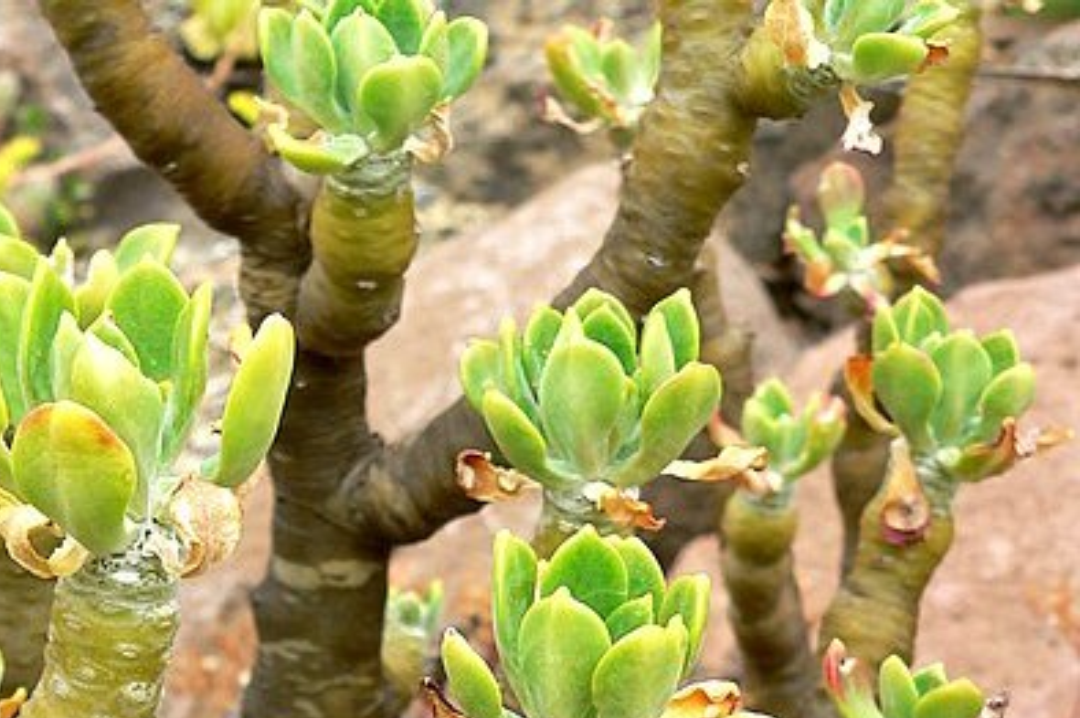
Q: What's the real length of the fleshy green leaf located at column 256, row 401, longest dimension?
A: 24 millimetres.
